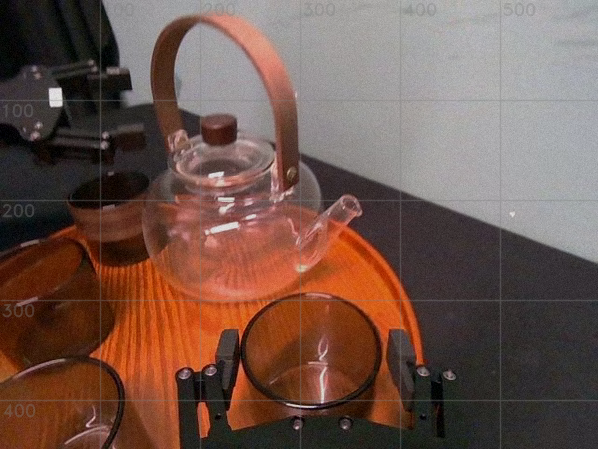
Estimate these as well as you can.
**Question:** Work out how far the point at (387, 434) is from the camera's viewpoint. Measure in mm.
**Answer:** 123 mm.

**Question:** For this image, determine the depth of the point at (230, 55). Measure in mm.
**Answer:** 563 mm.

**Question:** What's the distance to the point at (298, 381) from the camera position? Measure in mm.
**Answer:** 202 mm.

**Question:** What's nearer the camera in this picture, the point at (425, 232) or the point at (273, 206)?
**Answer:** The point at (273, 206).

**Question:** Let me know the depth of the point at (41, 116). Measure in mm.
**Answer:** 263 mm.

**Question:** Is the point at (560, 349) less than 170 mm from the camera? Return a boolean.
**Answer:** False

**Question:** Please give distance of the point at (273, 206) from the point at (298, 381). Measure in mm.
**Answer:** 114 mm.

